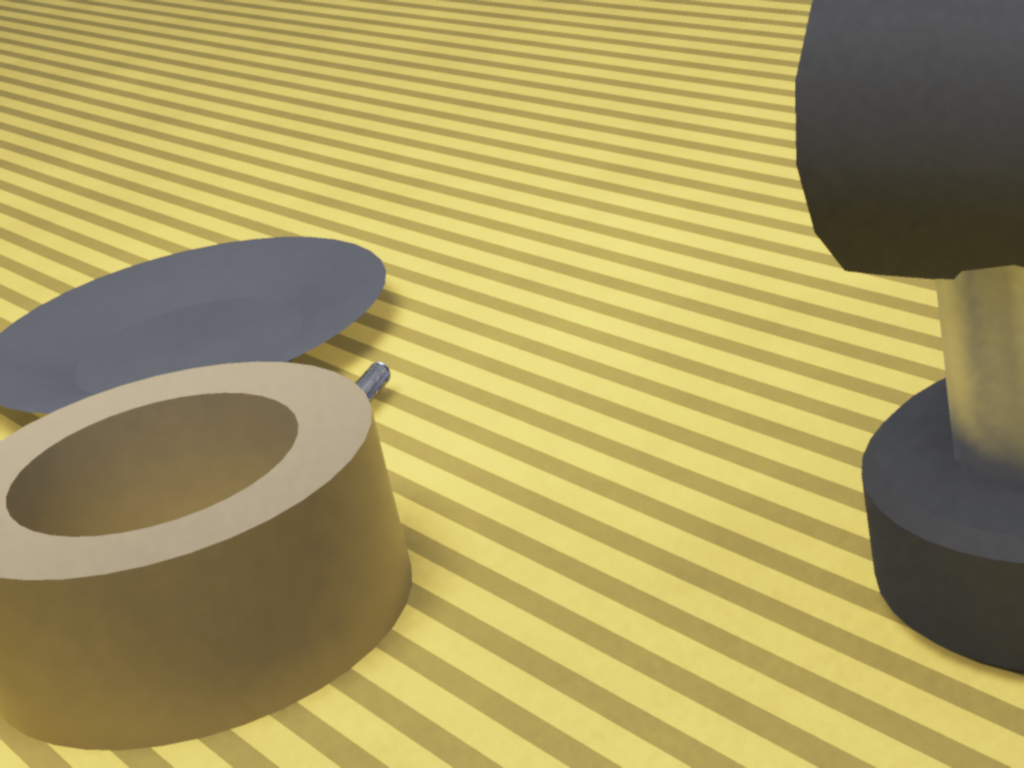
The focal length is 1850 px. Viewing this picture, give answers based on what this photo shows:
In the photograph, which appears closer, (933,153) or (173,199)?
(933,153)

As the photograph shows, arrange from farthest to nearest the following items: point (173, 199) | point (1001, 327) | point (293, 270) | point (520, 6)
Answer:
1. point (520, 6)
2. point (173, 199)
3. point (293, 270)
4. point (1001, 327)

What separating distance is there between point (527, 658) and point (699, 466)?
0.096 meters

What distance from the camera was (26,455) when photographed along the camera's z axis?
490 mm

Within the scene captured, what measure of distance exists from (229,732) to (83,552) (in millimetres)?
55

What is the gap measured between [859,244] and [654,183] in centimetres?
35.1

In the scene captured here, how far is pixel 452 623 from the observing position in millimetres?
463

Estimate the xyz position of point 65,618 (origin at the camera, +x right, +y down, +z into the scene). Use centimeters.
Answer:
(-10.3, 5.4, 42.6)

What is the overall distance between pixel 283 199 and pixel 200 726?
414 mm

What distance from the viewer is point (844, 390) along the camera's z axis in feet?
1.767

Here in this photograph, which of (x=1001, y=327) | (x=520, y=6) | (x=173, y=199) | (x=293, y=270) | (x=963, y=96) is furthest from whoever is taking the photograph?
(x=520, y=6)

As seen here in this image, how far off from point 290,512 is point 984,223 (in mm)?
171

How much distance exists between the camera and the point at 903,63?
366 millimetres

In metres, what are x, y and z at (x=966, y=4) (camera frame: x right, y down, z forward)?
(0.089, -0.074, 0.361)

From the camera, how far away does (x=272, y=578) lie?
43.2cm

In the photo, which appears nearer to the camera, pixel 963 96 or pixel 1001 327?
pixel 963 96

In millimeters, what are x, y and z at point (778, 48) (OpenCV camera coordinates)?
(127, -160, 881)

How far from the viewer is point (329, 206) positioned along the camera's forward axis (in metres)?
0.794

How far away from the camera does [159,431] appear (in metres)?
0.509

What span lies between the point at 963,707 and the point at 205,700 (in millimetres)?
174

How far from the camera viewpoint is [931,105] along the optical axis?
36.3 cm

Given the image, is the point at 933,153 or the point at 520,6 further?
the point at 520,6

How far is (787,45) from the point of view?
883 mm
